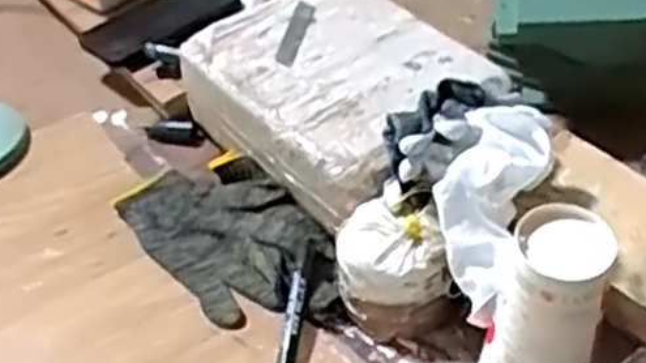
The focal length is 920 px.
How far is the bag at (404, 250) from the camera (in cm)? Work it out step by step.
Edge pixels: (392, 178), (392, 341)
Real span ≈ 12.3 cm
Span in pixels = 341 - 178 = 163 px
Depth = focal length × real span / span in pixels = 920 × 12.3 / 163 = 69.4 cm
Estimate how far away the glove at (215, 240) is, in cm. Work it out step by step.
Edge pixels: (174, 170), (310, 316)
Real span ≈ 16.8 cm
Span in pixels = √((310 - 174)² + (316 - 170)²) = 200 px
Depth = focal length × real span / span in pixels = 920 × 16.8 / 200 = 77.3 cm
